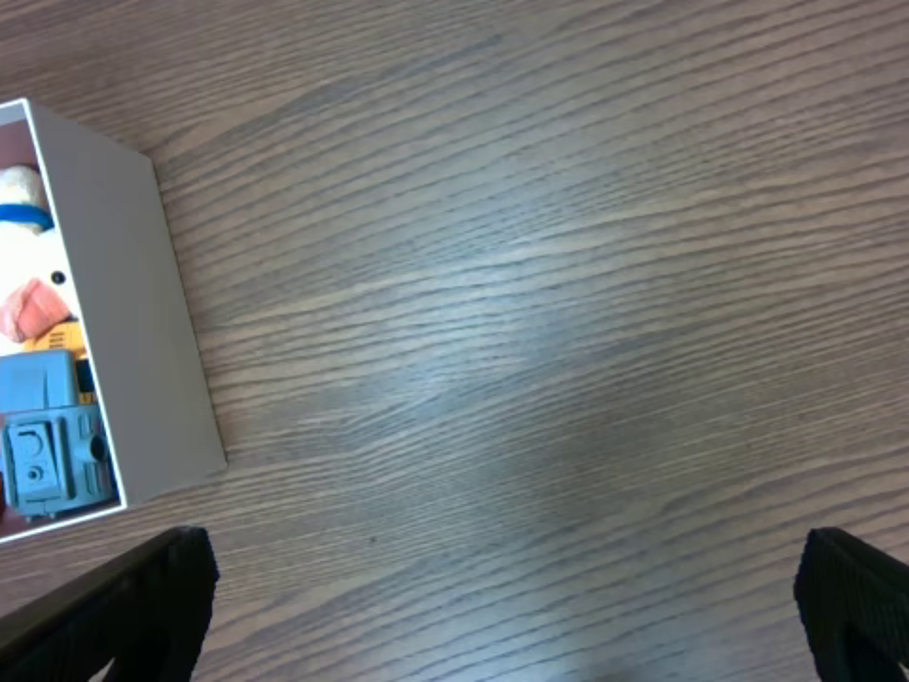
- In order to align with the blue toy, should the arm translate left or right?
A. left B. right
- A
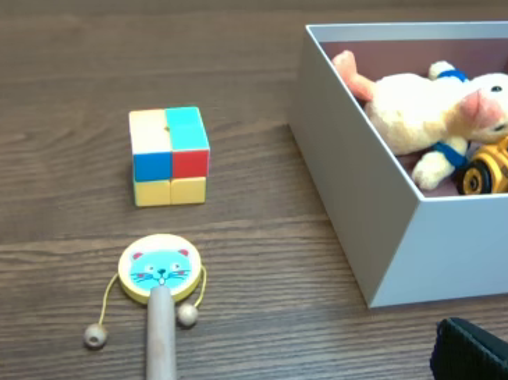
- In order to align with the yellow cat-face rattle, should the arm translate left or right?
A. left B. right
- A
